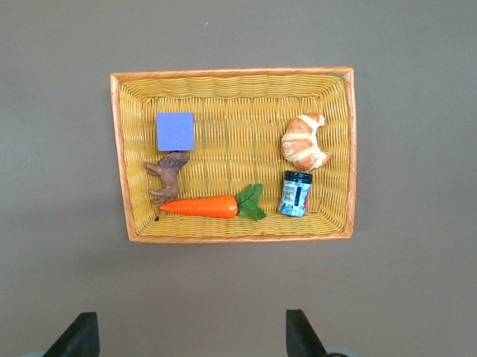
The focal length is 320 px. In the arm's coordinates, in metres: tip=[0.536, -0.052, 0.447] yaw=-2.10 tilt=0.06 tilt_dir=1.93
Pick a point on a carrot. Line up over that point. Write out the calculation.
Carrot: at (221, 206)
Spot straight below the gripper: (215, 192)
Gap right in the image ≈ 0.011 m
Gap up in the image ≈ -0.021 m
Image right, in the arm's axes = (cos(yaw), sin(yaw)) = (cos(-2.10), sin(-2.10)) = (-0.505, -0.863)
Image up, in the arm's axes = (-sin(yaw), cos(yaw)) = (0.863, -0.505)
Move = gap right * image right + gap up * image up = 0.011 * (-0.505, -0.863) + (-0.021) * (0.863, -0.505) = (-0.024, 0.001) m
New position = tip + move = (0.536, -0.052) + (-0.024, 0.001) = (0.512, -0.051) m
Length of the move = sqrt((-0.024)^2 + 0.001^2) = 0.024 m
Lined up before moving (within 0.02 m)? 0.024 >= 0.02, so no
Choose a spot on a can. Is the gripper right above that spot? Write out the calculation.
Can: at (298, 181)
Spot straight below the gripper: (215, 192)
Gap right in the image ≈ 0.147 m
Gap up in the image ≈ 0.024 m
Image right, in the arm's axes = (cos(yaw), sin(yaw)) = (cos(-2.10), sin(-2.10)) = (-0.505, -0.863)
Image up, in the arm's axes = (-sin(yaw), cos(yaw)) = (0.863, -0.505)
Move = gap right * image right + gap up * image up = 0.147 * (-0.505, -0.863) + 0.024 * (0.863, -0.505) = (-0.054, -0.139) m
New position = tip + move = (0.536, -0.052) + (-0.054, -0.139) = (0.482, -0.191) m
Length of the move = sqrt((-0.054)^2 + (-0.139)^2) = 0.149 m
Lined up (within 0.02 m)? 0.149 >= 0.02, so no
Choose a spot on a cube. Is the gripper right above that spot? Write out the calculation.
Cube: at (175, 127)
Spot straight below the gripper: (215, 192)
Gap right in the image ≈ -0.063 m
Gap up in the image ≈ 0.118 m
Image right, in the arm's axes = (cos(yaw), sin(yaw)) = (cos(-2.10), sin(-2.10)) = (-0.505, -0.863)
Image up, in the arm's axes = (-sin(yaw), cos(yaw)) = (0.863, -0.505)
Move = gap right * image right + gap up * image up = -0.063 * (-0.505, -0.863) + 0.118 * (0.863, -0.505) = (0.134, -0.005) m
New position = tip + move = (0.536, -0.052) + (0.134, -0.005) = (0.670, -0.057) m
Length of the move = sqrt(0.134^2 + (-0.005)^2) = 0.134 m
Lined up (within 0.02 m)? 0.134 >= 0.02, so no
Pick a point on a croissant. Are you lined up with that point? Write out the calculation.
Croissant: at (299, 150)
Spot straight below the gripper: (215, 192)
Gap right in the image ≈ 0.148 m
Gap up in the image ≈ 0.078 m
Image right, in the arm's axes = (cos(yaw), sin(yaw)) = (cos(-2.10), sin(-2.10)) = (-0.505, -0.863)
Image up, in the arm's axes = (-sin(yaw), cos(yaw)) = (0.863, -0.505)
Move = gap right * image right + gap up * image up = 0.148 * (-0.505, -0.863) + 0.078 * (0.863, -0.505) = (-0.007, -0.167) m
New position = tip + move = (0.536, -0.052) + (-0.007, -0.167) = (0.529, -0.219) m
Length of the move = sqrt((-0.007)^2 + (-0.167)^2) = 0.167 m
Lined up (within 0.02 m)? 0.167 >= 0.02, so no
